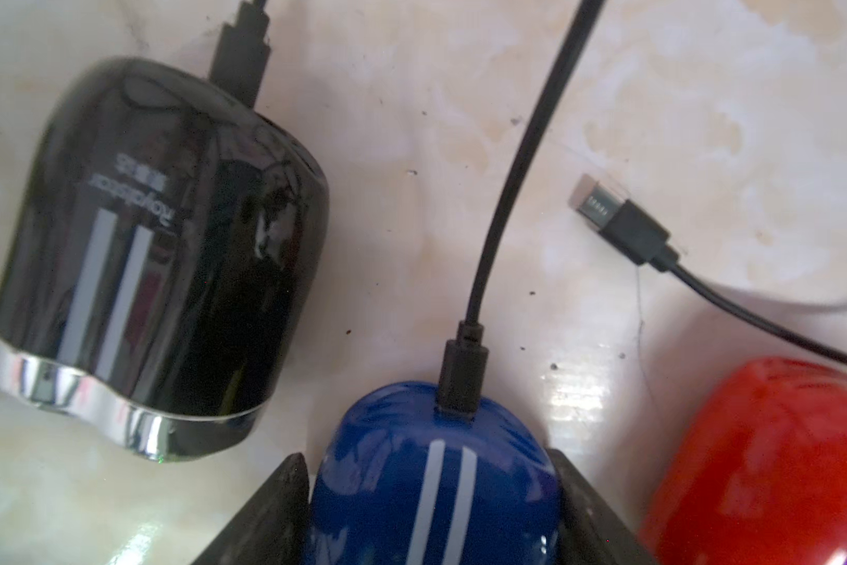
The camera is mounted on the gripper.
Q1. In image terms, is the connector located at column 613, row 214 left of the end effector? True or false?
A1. false

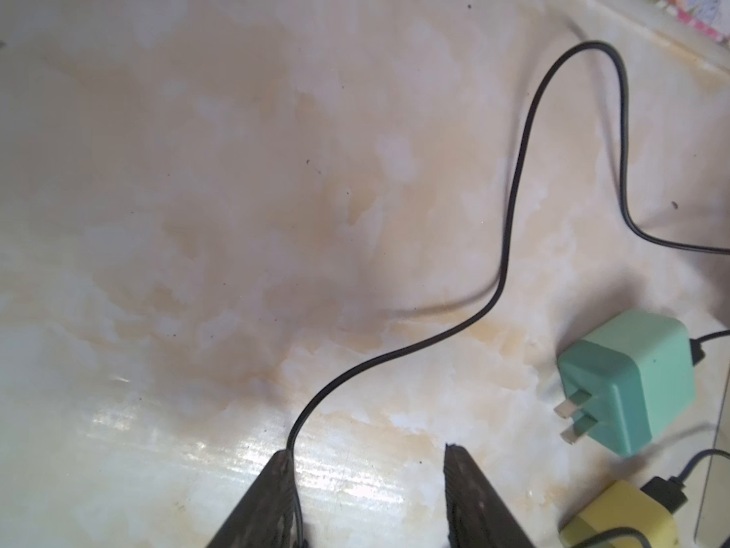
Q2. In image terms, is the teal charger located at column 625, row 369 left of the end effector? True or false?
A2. false

